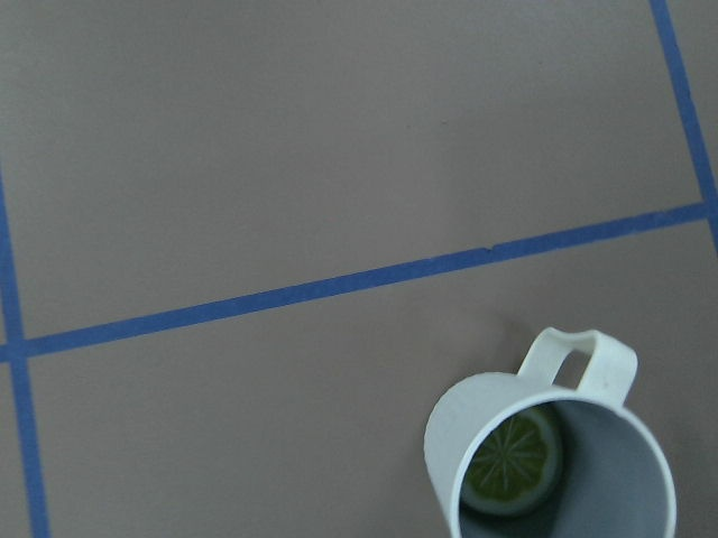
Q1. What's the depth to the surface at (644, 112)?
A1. 308 millimetres

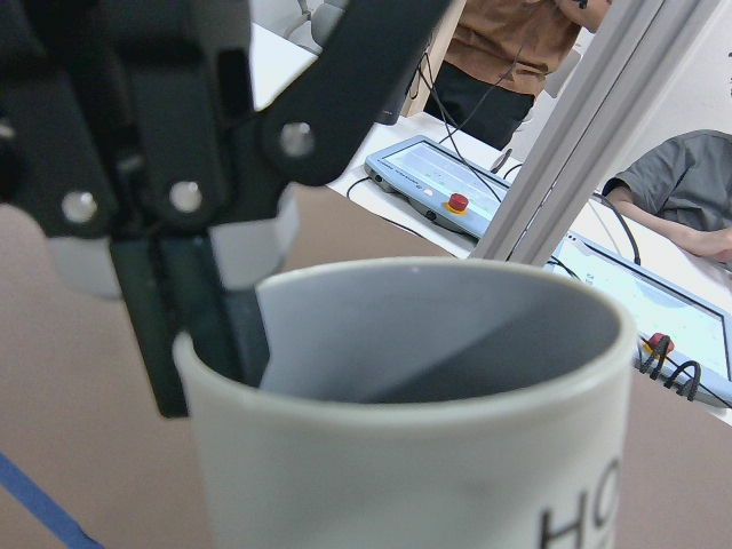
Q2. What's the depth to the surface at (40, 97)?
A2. 77 millimetres

